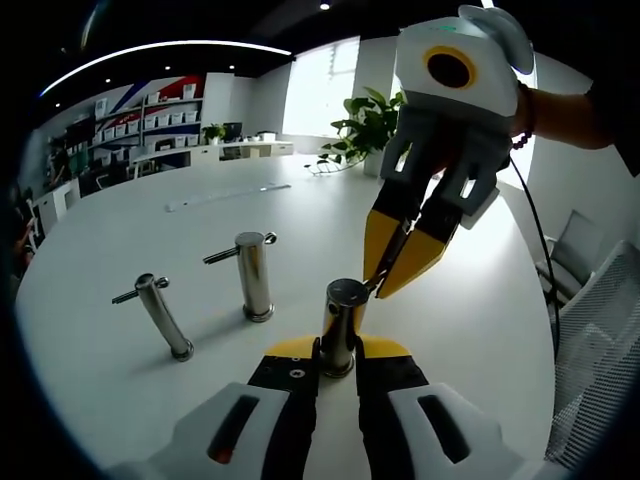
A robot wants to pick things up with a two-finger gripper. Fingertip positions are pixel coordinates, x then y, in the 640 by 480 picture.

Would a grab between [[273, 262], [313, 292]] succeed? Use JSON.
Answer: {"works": false, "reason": "slips"}

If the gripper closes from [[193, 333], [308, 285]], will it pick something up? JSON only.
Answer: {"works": false, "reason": "misses"}

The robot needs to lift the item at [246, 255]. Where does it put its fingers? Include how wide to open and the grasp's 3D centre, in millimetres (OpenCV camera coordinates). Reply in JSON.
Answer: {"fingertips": [[236, 263], [270, 293]], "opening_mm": 43, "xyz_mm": [-56, 23, 137]}

